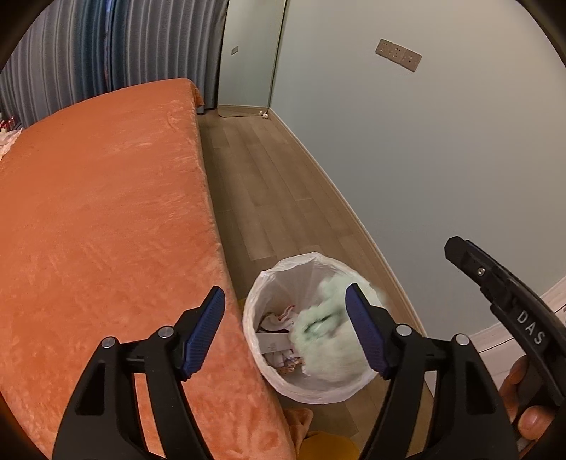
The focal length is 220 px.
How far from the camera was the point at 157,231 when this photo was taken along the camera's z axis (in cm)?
37.9

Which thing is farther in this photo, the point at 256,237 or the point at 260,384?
the point at 256,237

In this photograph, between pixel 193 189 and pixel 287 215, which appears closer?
pixel 193 189

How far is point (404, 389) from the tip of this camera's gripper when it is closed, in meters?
0.093

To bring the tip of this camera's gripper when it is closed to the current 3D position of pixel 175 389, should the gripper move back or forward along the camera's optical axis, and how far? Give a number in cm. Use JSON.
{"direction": "back", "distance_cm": 7.9}

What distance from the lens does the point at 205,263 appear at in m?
0.369

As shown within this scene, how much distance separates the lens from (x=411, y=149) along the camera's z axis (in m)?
0.740

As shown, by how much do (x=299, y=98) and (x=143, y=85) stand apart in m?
1.066

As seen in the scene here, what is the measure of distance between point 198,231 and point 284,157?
3.826 ft

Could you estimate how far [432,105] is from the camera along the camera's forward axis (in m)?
0.585

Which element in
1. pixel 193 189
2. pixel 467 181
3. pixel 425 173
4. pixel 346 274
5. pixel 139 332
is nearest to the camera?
pixel 139 332

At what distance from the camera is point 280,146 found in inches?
60.22

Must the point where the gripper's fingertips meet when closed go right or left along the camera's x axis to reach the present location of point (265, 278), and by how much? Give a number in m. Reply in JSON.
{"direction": "left", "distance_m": 0.029}

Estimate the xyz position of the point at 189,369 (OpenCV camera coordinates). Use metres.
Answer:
(-0.037, 0.055, 0.066)

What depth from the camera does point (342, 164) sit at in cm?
116.0

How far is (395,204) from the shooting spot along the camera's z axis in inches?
35.16

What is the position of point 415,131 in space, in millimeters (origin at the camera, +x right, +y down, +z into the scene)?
(531, -399, 699)

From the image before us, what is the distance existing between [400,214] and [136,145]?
1056 millimetres

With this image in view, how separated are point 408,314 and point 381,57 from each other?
4.011ft

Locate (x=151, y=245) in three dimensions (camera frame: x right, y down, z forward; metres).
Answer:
(-0.250, 0.029, 0.358)

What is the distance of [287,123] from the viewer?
5.211ft

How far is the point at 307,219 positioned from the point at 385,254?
1.456 feet

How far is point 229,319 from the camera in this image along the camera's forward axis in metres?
0.323

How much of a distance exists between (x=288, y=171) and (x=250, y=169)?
9.39 inches

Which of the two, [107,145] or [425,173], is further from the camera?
[425,173]

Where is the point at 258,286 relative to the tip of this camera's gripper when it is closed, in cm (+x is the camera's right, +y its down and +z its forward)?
(-3.8, 5.2, 19.6)

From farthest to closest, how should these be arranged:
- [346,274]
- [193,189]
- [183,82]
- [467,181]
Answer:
[183,82] > [467,181] > [193,189] > [346,274]
